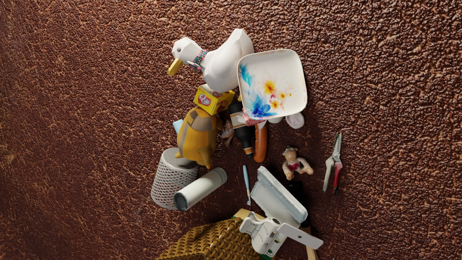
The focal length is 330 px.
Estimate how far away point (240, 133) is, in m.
1.03
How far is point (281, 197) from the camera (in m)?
1.04
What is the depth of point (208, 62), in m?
0.92
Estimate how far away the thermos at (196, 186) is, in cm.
113.7
